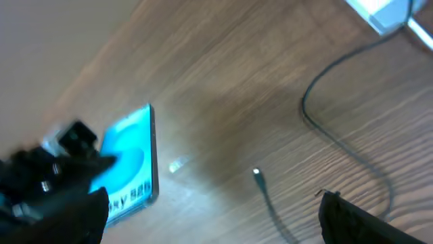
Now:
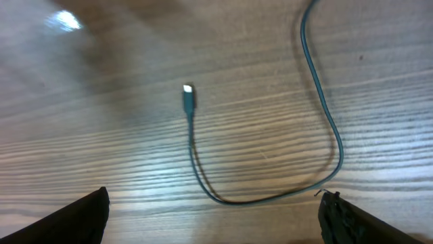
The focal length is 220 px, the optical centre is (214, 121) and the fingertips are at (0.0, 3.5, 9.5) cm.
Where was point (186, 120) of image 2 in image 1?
[262, 194]
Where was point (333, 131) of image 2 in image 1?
[365, 165]
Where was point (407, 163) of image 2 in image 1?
out of view
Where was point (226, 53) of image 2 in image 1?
[271, 143]
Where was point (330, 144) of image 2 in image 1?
[372, 176]
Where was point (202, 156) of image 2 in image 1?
[283, 219]
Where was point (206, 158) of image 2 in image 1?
[286, 219]
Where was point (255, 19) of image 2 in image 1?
[279, 119]
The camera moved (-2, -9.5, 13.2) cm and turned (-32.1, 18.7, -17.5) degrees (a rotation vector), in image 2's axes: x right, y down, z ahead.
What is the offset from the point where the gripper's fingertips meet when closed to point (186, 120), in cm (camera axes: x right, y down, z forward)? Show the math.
Match in image 1: (262, 194)
Lens distortion: small
Corrected for the turn = (262, 194) rotated by (32.1, -18.7, 17.5) degrees = (184, 67)
Disparity in y = 67 - 120 = -53 px
Pixels from centre = 67 - 121 = -54 px
Depth = (focal length × move down - pixels from centre × move ahead) / disparity = (220 × (-9.5) - (-54) × 13.2) / (-53) = (-2090 - (-712.8)) / (-53) = -1377.2 / (-53) = 26.0 cm
Right of the camera = (x - centre x) × depth / focal length = (186 - 214) × 26.0 / 220 = -3.3 cm
Down from the camera = (y - centre y) × depth / focal length = (120 - 121) × 26.0 / 220 = -0.1 cm
From the fingertips = (right, down, depth) - fingertips = (-3.3, -0.1, 26.0) - (0.0, 3.5, 9.5) = (-3.3, -3.6, 16.5) cm
Between the fingers? no
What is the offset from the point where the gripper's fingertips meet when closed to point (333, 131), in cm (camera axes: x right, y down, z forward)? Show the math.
Match in image 1: (365, 165)
Lens distortion: small
Corrected for the turn = (365, 165) rotated by (32.1, -18.7, 17.5) degrees = (277, 70)
Disparity in y = 70 - 131 = -61 px
Pixels from centre = 70 - 121 = -51 px
Depth = (focal length × move down - pixels from centre × move ahead) / disparity = (220 × (-9.5) - (-51) × 13.2) / (-61) = (-2090 - (-673.2)) / (-61) = -1416.8 / (-61) = 23.2 cm
Right of the camera = (x - centre x) × depth / focal length = (333 - 214) × 23.2 / 220 = 12.5 cm
Down from the camera = (y - centre y) × depth / focal length = (131 - 121) × 23.2 / 220 = 1.1 cm
From the fingertips = (right, down, depth) - fingertips = (12.5, 1.1, 23.2) - (0.0, 3.5, 9.5) = (12.5, -2.4, 13.7) cm
Between the fingers? no
